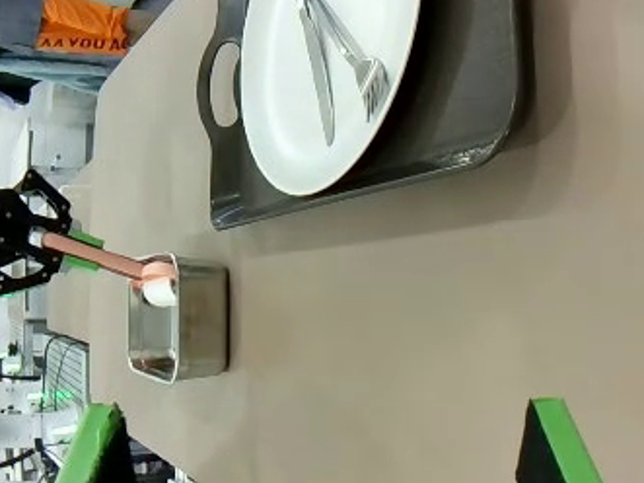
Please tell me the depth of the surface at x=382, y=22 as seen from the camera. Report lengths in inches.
Roughly 17.2 in.

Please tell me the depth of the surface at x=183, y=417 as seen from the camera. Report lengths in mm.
Roughly 774 mm.

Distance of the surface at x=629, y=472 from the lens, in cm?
Roughly 28.1 cm.

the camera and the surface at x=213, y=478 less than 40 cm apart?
No.

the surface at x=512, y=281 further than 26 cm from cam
Yes.

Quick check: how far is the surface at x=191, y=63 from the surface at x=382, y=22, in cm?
Roughly 42.3 cm.

